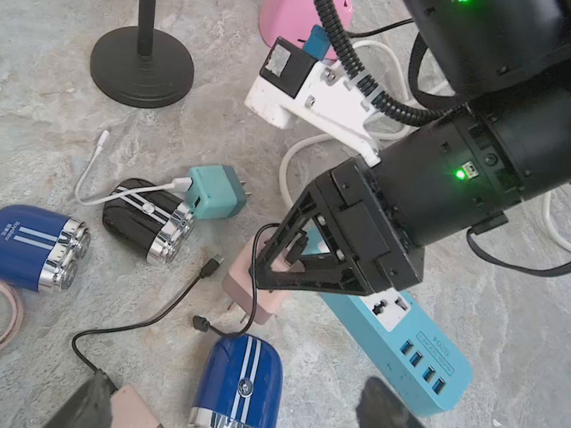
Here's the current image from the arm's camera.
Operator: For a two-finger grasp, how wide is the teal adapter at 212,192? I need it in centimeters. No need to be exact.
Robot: Around 5 centimeters.
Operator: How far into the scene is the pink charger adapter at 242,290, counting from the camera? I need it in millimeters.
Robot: Around 312 millimeters.
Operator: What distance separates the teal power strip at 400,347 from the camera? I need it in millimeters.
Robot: Around 309 millimeters.
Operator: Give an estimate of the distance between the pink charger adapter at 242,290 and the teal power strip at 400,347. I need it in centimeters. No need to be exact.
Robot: Around 13 centimeters.
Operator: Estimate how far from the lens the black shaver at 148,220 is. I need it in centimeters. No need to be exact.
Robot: Around 32 centimeters.
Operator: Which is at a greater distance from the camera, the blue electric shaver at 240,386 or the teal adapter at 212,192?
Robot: The teal adapter.
